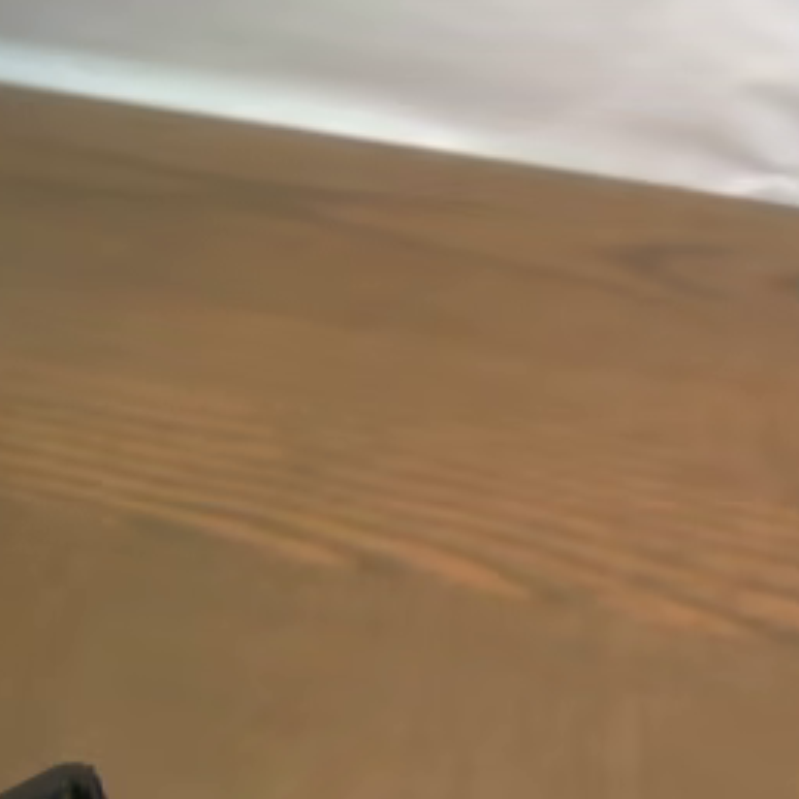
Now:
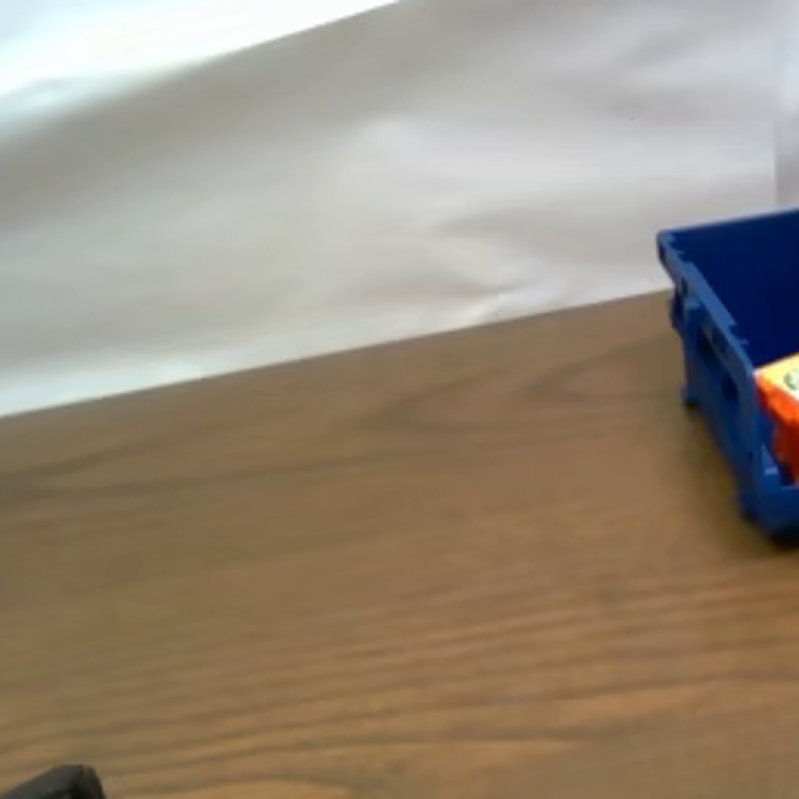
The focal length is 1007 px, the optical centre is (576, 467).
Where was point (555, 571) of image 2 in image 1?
[771, 467]
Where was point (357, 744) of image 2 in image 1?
[549, 556]
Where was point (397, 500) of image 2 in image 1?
[632, 342]
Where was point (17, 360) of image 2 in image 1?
[303, 77]
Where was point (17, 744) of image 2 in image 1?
[239, 436]
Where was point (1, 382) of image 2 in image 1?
[282, 93]
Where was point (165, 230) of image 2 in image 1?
out of view
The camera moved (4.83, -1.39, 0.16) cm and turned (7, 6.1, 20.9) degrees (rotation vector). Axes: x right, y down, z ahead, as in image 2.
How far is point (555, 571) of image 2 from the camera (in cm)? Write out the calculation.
Same point in image 1: (771, 467)
Lens distortion: small
With the camera's turn undone = (771, 467) rotated by (-7, -6.1, -20.9) degrees = (674, 537)
Shift in x = 674 - 555 = 119 px
Pixels from centre = 674 - 576 = 98 px
Depth = (focal length · move right - pixels from centre · move ahead) / shift = (1007 · 4.83 - 98 · 0.16) / 119 = (4863.81 - 15.68) / 119 = 4848.13 / 119 = 40.7 cm
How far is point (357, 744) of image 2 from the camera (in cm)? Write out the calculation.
Same point in image 1: (549, 556)
Lens distortion: small
With the camera's turn undone = (549, 556) rotated by (-7, -6.1, -20.9) degrees = (499, 704)
Shift in x = 499 - 357 = 142 px
Pixels from centre = 499 - 576 = -77 px
Depth = (focal length · move right - pixels from centre · move ahead) / shift = (1007 · 4.83 - (-77) · 0.16) / 142 = (4863.81 - (-12.32)) / 142 = 4876.13 / 142 = 34.3 cm
